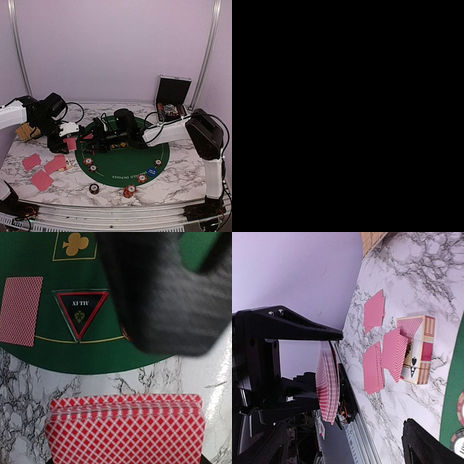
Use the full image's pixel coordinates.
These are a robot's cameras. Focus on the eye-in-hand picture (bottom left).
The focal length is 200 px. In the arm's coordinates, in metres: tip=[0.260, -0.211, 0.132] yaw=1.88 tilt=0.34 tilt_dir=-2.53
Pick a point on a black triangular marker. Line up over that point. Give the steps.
Black triangular marker: at (80, 306)
Spot straight below the gripper: (127, 460)
Offset right in the image ≈ -0.064 m
Offset up in the image ≈ 0.100 m
Image right, in the arm's axes = (cos(yaw), sin(yaw)) = (cos(1.88), sin(1.88)) = (-0.304, 0.953)
Image up, in the arm's axes = (-sin(yaw), cos(yaw)) = (-0.953, -0.304)
Move = offset right × image right + offset up × image up = -0.064 × (-0.304, 0.953) + 0.100 × (-0.953, -0.304) = (-0.076, -0.091) m
Goal = tip + move = (0.260, -0.211) + (-0.076, -0.091) = (0.184, -0.302) m
Length of the move = √((-0.076)² + (-0.091)²) = 0.119 m
Lined up before the move (within 0.02 m)? 0.119 ≥ 0.02, so no
